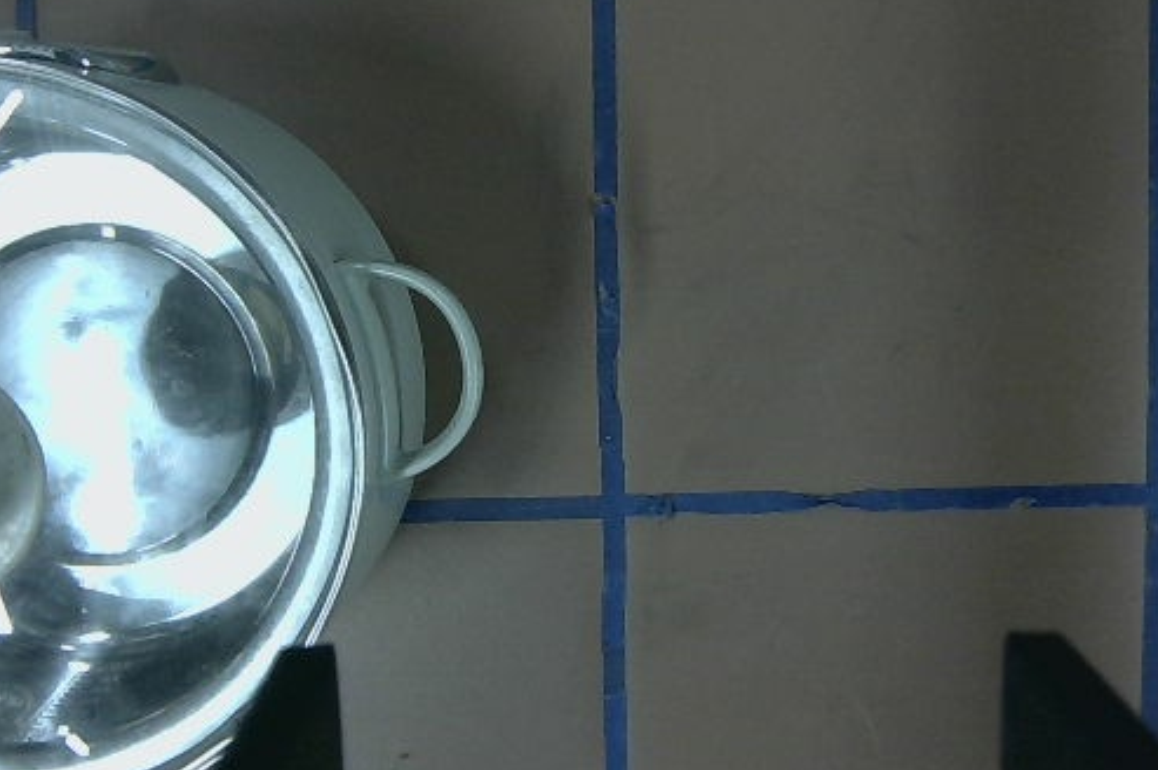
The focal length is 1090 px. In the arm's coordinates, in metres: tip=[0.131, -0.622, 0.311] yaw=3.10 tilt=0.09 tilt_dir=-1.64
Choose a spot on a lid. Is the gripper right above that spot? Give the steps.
Lid: pixel (95, 407)
Going straight down, the gripper lands at: (613, 403)
Gap right in the image ≈ -0.201 m
Gap up in the image ≈ 0.008 m
Image right, in the arm's axes = (cos(yaw), sin(yaw)) = (cos(3.10), sin(3.10)) = (-0.999, 0.042)
Image up, in the arm's axes = (-sin(yaw), cos(yaw)) = (-0.042, -0.999)
Move = gap right × image right + gap up × image up = -0.201 × (-0.999, 0.042) + 0.008 × (-0.042, -0.999) = (0.200, -0.016) m
Goal = tip + move = (0.131, -0.622) + (0.200, -0.016) = (0.331, -0.638) m
Length of the move = √(0.200² + (-0.016)²) = 0.201 m
Lined up (within 0.02 m)? 0.201 ≥ 0.02, so no
